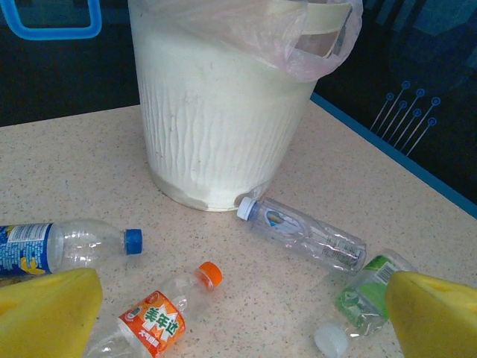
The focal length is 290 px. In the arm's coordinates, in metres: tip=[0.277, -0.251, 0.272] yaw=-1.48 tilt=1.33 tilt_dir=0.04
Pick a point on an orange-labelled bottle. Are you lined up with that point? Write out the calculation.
Orange-labelled bottle: at (152, 324)
Spot straight below the gripper: below the picture
Offset right in the picture: about -0.044 m
Offset up in the picture: about 0.062 m
Picture right, in the arm's axes = (cos(yaw), sin(yaw)) = (cos(-1.48), sin(-1.48)) = (0.091, -0.996)
Picture up, in the arm's axes = (-sin(yaw), cos(yaw)) = (0.996, 0.091)
Move = offset right * picture right + offset up * picture up = -0.044 * (0.091, -0.996) + 0.062 * (0.996, 0.091) = (0.058, 0.049) m
Target = tip + move = (0.277, -0.251) + (0.058, 0.049) = (0.335, -0.202) m
Length of the move = sqrt(0.058^2 + 0.049^2) = 0.076 m
Lined up (within 0.02 m)? 0.076 >= 0.02, so no
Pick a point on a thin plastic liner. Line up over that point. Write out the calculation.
Thin plastic liner: at (313, 45)
Spot straight below the gripper: below the picture
Offset right in the picture: about 0.067 m
Offset up in the picture: about 0.255 m
Picture right, in the arm's axes = (cos(yaw), sin(yaw)) = (cos(-1.48), sin(-1.48)) = (0.091, -0.996)
Picture up, in the arm's axes = (-sin(yaw), cos(yaw)) = (0.996, 0.091)
Move = offset right * picture right + offset up * picture up = 0.067 * (0.091, -0.996) + 0.255 * (0.996, 0.091) = (0.260, -0.044) m
Target = tip + move = (0.277, -0.251) + (0.260, -0.044) = (0.537, -0.295) m
Length of the move = sqrt(0.260^2 + (-0.044)^2) = 0.264 m
Already lined up (within 0.02 m)? 0.264 >= 0.02, so no
